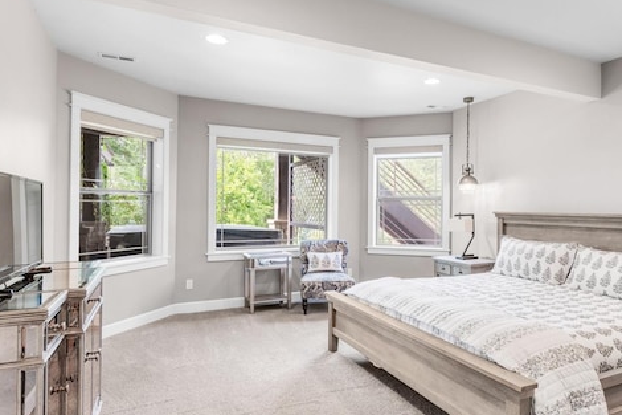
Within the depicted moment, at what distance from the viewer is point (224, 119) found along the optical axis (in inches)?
210

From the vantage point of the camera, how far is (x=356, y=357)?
3600 mm

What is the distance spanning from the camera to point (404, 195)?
19.4ft

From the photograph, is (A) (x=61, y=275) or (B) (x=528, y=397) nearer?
(B) (x=528, y=397)

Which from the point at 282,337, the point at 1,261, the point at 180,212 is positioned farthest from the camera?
the point at 180,212

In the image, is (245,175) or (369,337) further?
(245,175)

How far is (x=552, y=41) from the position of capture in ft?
10.5

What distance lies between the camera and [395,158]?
5944 millimetres

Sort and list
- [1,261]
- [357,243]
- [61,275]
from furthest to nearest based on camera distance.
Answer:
1. [357,243]
2. [61,275]
3. [1,261]

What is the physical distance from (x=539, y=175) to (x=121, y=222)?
174 inches

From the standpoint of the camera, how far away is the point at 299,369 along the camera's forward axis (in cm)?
336

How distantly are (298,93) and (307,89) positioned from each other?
21 centimetres

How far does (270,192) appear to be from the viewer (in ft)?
19.1

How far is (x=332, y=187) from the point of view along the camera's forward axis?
593cm

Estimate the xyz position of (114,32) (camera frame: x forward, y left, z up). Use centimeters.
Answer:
(331, 146, 131)

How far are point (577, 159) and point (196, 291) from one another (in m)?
4.40

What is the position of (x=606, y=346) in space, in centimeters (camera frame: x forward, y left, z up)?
(215, -159, -75)

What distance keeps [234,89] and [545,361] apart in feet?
13.1

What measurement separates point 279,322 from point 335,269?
3.35 feet

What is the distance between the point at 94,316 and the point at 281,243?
140 inches

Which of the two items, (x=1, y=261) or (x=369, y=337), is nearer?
(x=1, y=261)

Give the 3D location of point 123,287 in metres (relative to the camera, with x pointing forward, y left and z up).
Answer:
(4.44, 1.87, -0.80)

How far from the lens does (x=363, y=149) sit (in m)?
6.03
